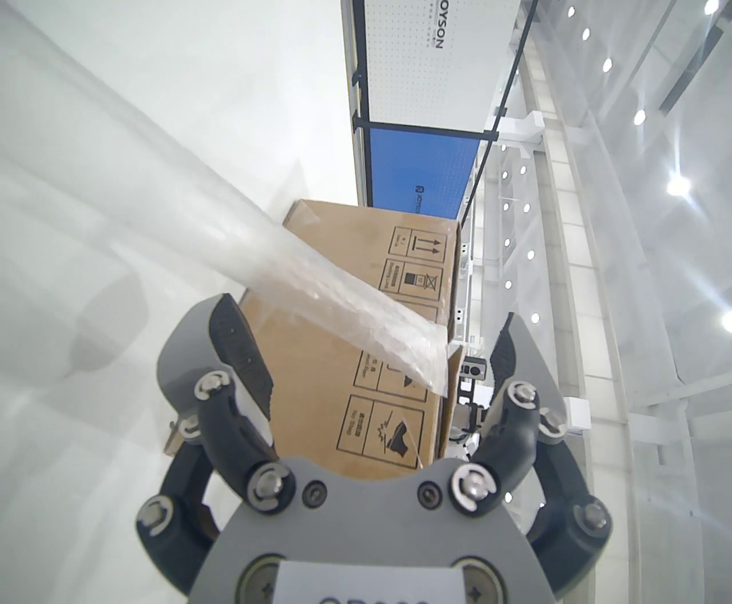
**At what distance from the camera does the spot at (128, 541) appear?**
143mm

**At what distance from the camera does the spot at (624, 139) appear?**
4593mm

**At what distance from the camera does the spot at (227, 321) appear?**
98mm

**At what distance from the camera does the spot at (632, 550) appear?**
3864mm

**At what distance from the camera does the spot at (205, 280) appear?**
175mm

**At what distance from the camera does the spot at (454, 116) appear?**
2056mm

